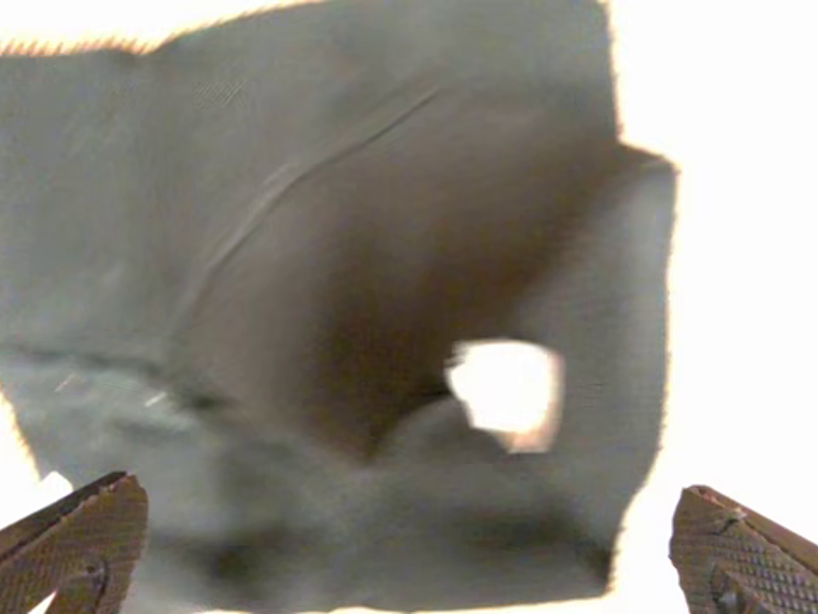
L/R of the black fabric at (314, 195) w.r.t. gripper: left
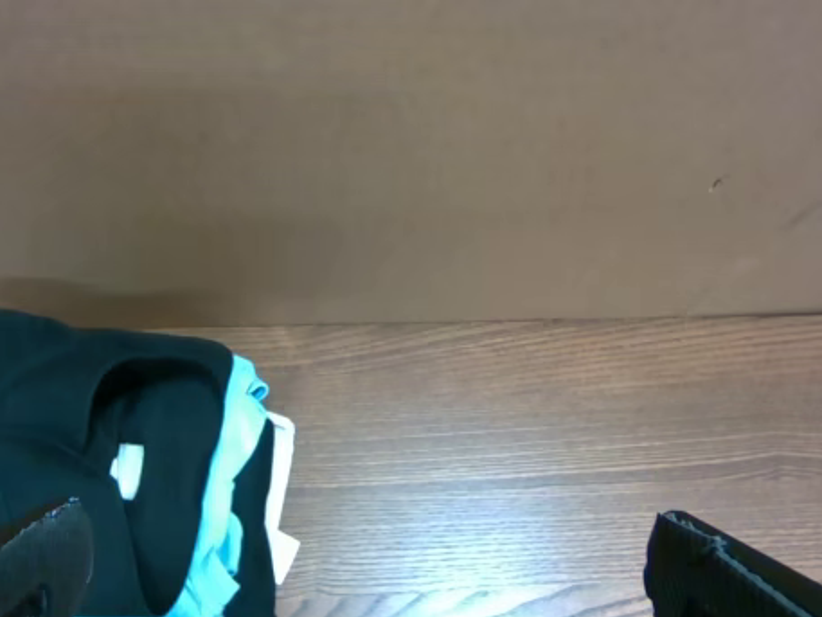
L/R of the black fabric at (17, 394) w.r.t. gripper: left
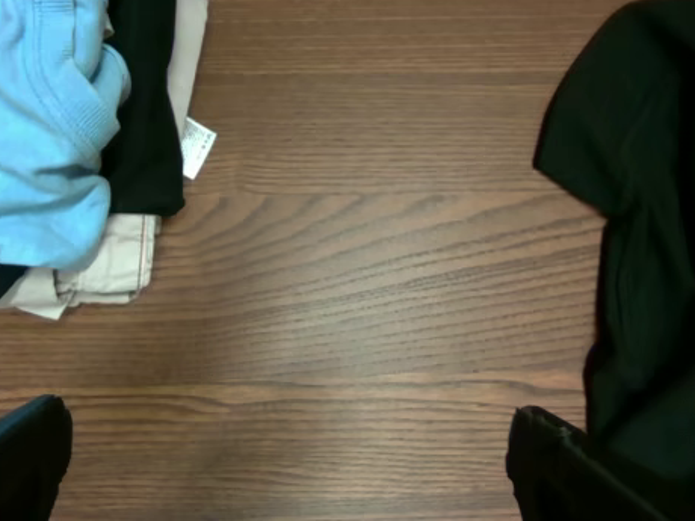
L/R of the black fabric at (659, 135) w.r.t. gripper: right
